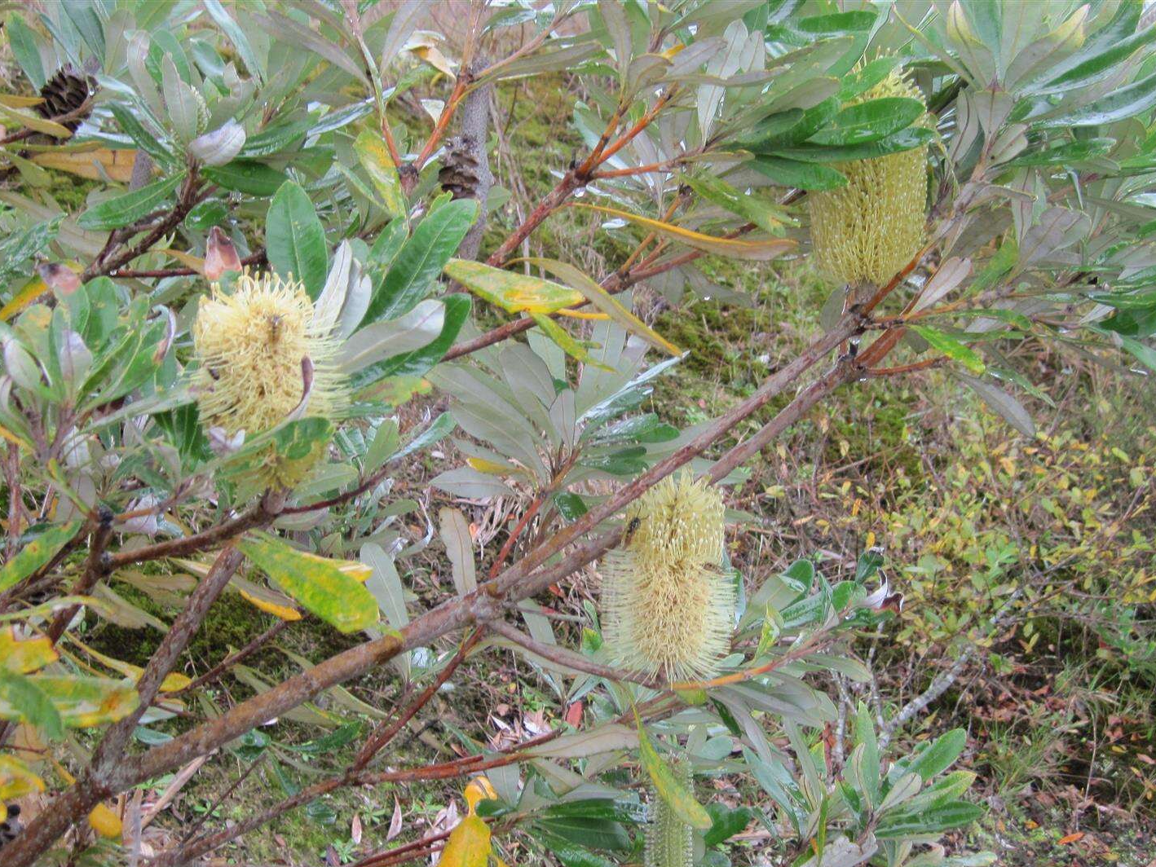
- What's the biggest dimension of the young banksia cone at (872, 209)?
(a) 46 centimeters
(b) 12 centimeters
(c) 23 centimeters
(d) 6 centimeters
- b
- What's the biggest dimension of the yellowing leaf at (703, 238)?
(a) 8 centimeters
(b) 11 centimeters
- b
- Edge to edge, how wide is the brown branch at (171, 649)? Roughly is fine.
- 1 centimeter
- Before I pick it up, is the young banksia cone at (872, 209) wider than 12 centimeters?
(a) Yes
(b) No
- b
